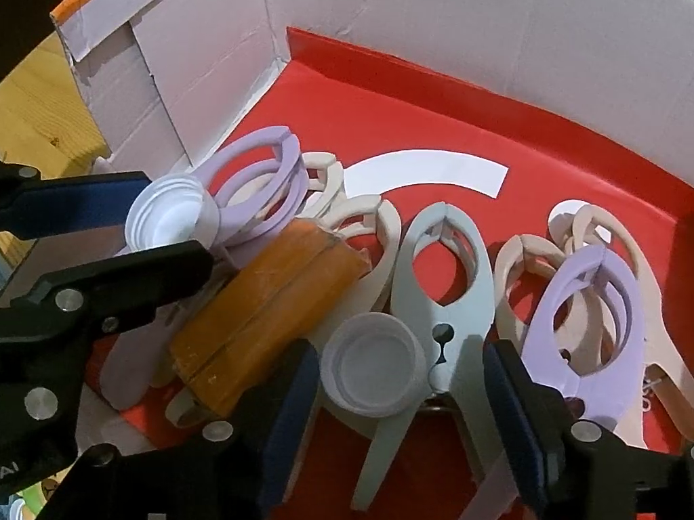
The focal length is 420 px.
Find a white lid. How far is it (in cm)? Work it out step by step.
Location: (373, 360)
Edges: (348, 319), (395, 413)
Apparent span = sqrt((395 - 348)^2 + (413 - 319)^2) = 105 px
Real span ≈ 3.3 cm
Depth = focal length * real span / apparent span = 420 * 3.3 / 105 = 13.2 cm
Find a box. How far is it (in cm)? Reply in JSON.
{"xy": [373, 24], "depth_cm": 18.0}
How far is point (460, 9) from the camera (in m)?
0.157
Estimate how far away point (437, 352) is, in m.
0.132
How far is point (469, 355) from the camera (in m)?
0.132
